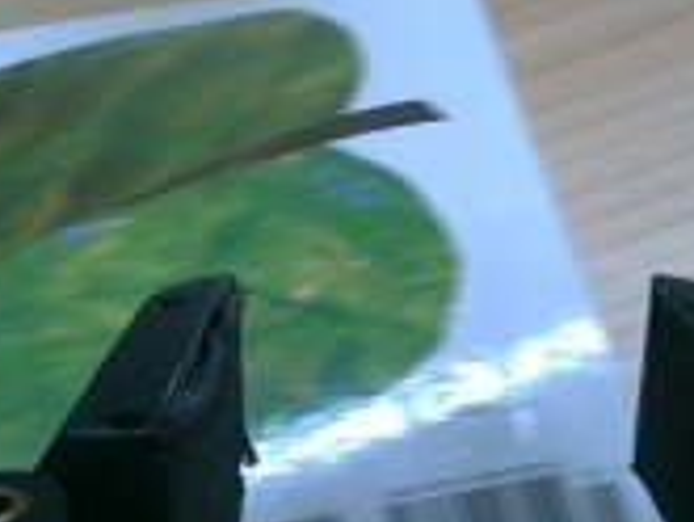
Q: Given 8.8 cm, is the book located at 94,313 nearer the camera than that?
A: nope
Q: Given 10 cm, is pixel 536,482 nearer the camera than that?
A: nope
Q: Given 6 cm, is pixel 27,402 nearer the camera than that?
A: nope
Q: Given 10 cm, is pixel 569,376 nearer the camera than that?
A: nope
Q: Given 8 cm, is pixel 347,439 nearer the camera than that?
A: nope
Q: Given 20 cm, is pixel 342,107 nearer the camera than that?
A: yep
